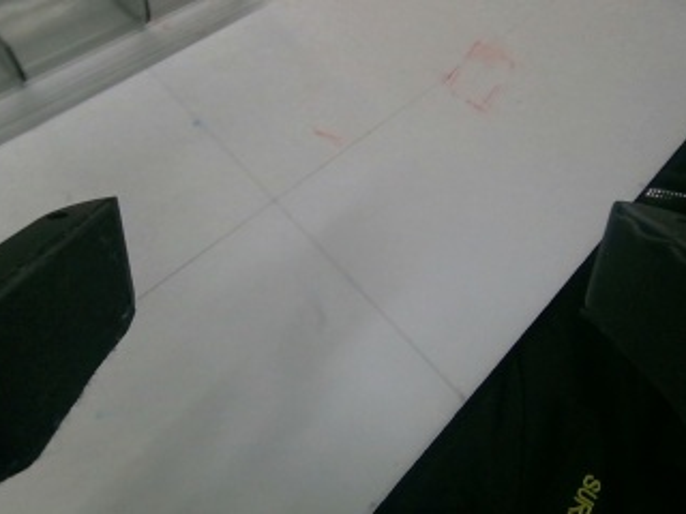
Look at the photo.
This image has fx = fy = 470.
The camera depth at pixel [648, 58] is 281 millimeters.
Comparing pixel [5, 24] and pixel [136, 431], the more distant object is pixel [5, 24].
distance from pixel [436, 54] to pixel [434, 230] is roughly 104 millimeters
